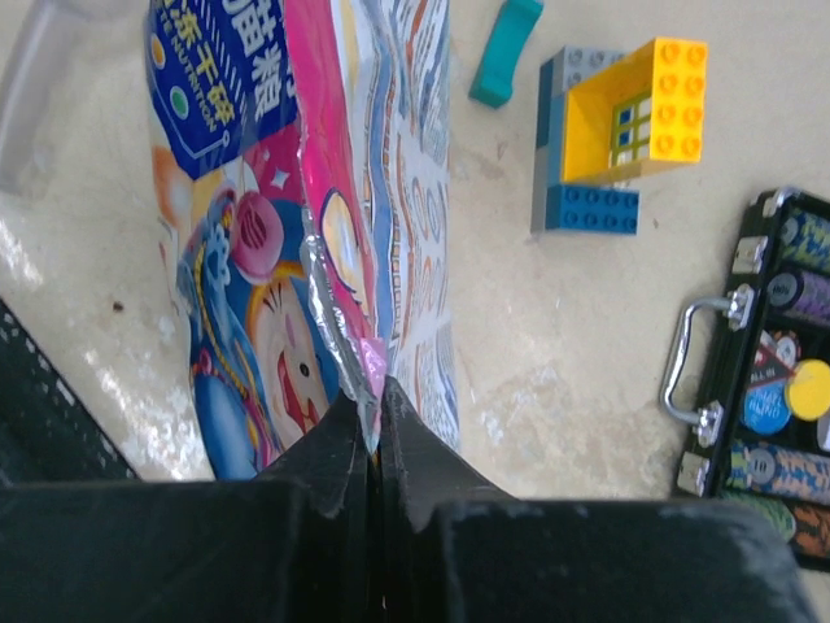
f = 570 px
<question>How far is it, along the gripper's heading, from the fingertips to the translucent scoop? Report lengths in inches. Round it.</question>
<answer>11 in.</answer>
<question>The translucent scoop: left or right of the hand?</question>
<answer>Left.</answer>
